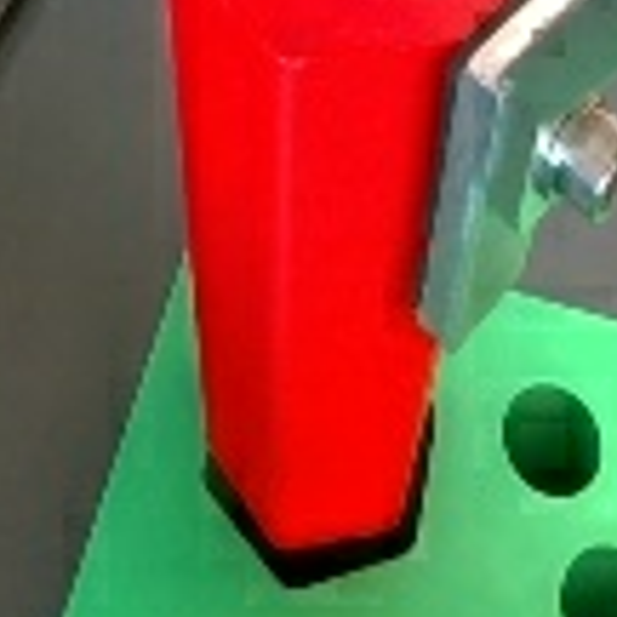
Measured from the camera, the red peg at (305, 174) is 122 mm away.
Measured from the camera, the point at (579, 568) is 196 mm away.
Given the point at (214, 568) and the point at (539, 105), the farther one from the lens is the point at (214, 568).
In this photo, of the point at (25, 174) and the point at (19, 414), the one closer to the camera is the point at (19, 414).
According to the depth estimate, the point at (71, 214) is 298 mm from the camera.
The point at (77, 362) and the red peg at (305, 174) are 168 mm apart.
